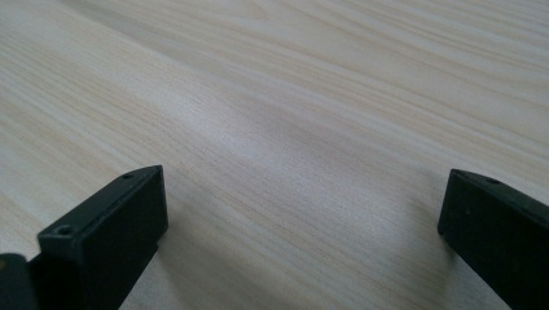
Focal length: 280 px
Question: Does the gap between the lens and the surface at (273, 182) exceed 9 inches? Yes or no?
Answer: No.

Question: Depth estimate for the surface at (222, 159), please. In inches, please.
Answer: 4.3 inches.

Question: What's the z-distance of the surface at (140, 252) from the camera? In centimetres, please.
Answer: 7.0 centimetres.

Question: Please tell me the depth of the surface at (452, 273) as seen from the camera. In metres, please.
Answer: 0.090 metres.

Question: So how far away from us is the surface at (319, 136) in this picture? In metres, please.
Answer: 0.113 metres.

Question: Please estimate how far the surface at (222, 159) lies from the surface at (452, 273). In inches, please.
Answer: 3.4 inches.

